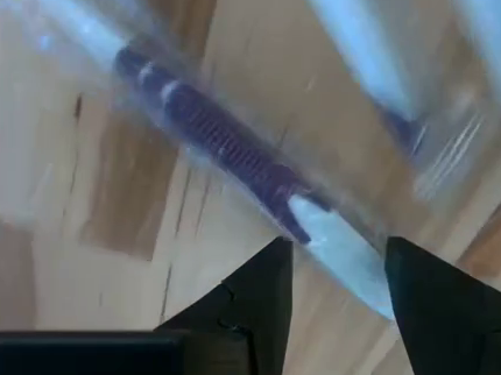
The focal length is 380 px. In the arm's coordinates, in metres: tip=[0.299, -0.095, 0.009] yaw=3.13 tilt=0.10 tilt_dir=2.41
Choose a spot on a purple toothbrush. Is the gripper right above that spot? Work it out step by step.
Purple toothbrush: pixel (210, 133)
Going straight down, the gripper lands at: (338, 254)
Gap right in the picture ≈ -0.034 m
Gap up in the picture ≈ 0.037 m
Picture right, in the arm's axes = (cos(yaw), sin(yaw)) = (cos(3.13), sin(3.13)) = (-1.000, 0.012)
Picture up, in the arm's axes = (-sin(yaw), cos(yaw)) = (-0.012, -1.000)
Move = gap right × picture right + gap up × picture up = -0.034 × (-1.000, 0.012) + 0.037 × (-0.012, -1.000) = (0.034, -0.037) m
Goal = tip + move = (0.299, -0.095) + (0.034, -0.037) = (0.333, -0.132) m
Length of the move = √(0.034² + (-0.037)²) = 0.050 m
Lined up (within 0.02 m)? 0.050 ≥ 0.02, so no
